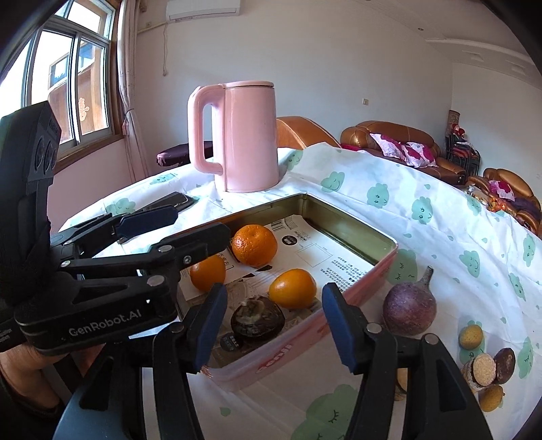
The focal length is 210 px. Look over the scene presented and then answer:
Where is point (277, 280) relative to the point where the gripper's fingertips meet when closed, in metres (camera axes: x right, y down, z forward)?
(0.003, 0.003, 0.042)

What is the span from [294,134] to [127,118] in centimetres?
158.0

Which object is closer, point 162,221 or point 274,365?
point 274,365

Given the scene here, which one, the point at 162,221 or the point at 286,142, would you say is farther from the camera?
the point at 286,142

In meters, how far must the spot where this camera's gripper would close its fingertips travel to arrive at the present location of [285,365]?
0.064

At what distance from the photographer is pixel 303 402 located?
0.354 ft

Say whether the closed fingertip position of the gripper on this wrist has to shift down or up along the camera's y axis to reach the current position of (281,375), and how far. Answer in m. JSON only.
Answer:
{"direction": "down", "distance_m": 0.069}

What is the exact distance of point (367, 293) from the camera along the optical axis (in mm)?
169

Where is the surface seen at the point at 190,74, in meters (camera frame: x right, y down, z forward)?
(-0.887, -1.686, 1.603)

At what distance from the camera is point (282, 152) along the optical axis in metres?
0.497

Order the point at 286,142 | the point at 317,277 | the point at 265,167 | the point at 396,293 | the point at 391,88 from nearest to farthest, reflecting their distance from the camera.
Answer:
the point at 396,293
the point at 317,277
the point at 265,167
the point at 286,142
the point at 391,88

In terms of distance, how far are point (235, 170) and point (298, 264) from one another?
23.2 centimetres

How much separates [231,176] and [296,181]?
0.420 feet

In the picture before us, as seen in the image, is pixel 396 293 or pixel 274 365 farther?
pixel 396 293

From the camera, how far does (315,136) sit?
120.3 cm

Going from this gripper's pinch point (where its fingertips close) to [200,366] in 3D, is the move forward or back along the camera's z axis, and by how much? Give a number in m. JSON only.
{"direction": "back", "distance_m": 0.065}

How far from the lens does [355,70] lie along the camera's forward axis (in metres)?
1.968

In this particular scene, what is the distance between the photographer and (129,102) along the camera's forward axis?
1.299m

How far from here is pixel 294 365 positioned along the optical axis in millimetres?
134

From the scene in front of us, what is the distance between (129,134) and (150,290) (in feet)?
6.991

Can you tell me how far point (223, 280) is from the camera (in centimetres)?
19.3

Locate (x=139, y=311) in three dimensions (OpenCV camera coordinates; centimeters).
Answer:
(-5.2, 3.1, 6.4)

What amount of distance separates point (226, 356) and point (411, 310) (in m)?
0.147

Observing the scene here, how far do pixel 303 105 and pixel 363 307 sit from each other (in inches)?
100.29

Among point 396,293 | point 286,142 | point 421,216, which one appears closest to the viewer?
point 396,293

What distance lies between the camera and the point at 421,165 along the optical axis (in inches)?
80.52

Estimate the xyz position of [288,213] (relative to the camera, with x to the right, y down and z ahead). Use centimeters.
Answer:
(2.1, -2.7, 28.2)
